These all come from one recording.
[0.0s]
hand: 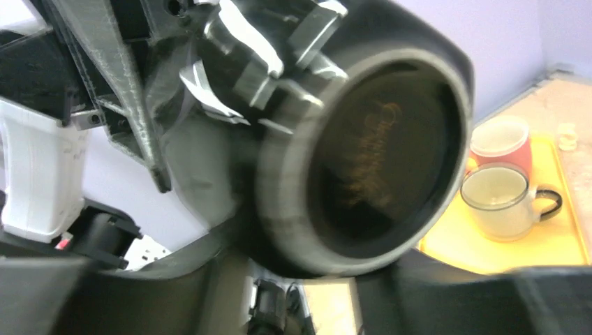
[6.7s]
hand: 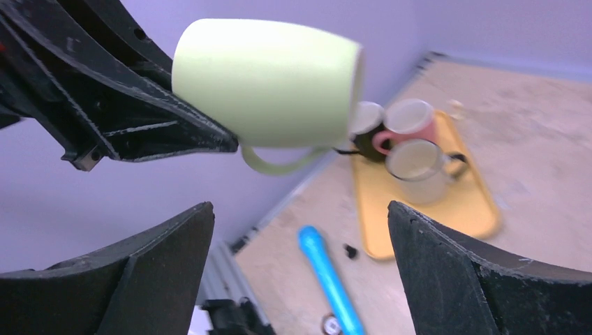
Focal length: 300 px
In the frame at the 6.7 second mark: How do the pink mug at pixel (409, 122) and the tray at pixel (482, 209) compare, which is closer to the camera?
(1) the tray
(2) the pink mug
(1)
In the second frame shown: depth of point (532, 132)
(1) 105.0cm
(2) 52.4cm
(2)
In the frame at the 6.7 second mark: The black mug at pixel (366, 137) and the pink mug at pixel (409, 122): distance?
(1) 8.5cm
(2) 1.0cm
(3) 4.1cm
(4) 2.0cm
(1)
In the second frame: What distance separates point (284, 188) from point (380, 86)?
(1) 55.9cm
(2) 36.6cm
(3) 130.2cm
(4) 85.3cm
(2)
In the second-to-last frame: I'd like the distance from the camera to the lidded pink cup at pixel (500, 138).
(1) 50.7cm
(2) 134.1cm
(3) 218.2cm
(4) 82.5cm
(1)
